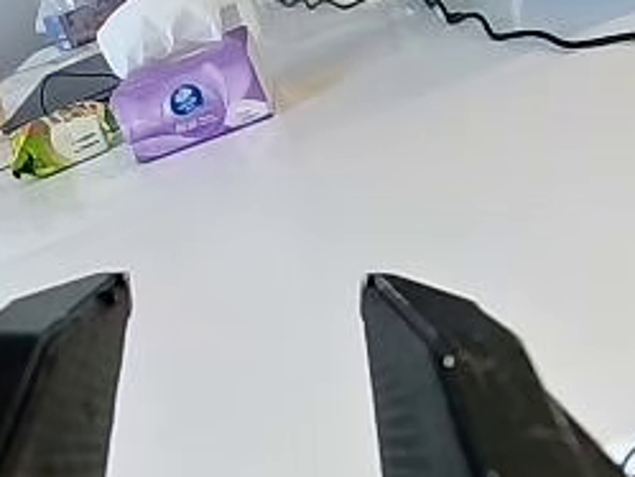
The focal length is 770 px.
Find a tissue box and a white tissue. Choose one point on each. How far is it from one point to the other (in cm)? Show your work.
Tissue box: pixel (192, 98), depth ≈ 59.9 cm
White tissue: pixel (174, 16), depth ≈ 61.6 cm
Difference in the image plane ≈ 7.0 cm
Depth difference = 61.6 − 59.9 = 1.7 cm
Distance = √(difference in the image plane² + depth difference²) = √(7.0² + 1.7²) = 7.2 cm
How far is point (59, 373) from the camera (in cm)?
7.4
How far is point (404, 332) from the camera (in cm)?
8.2
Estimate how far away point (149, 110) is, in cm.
60.1
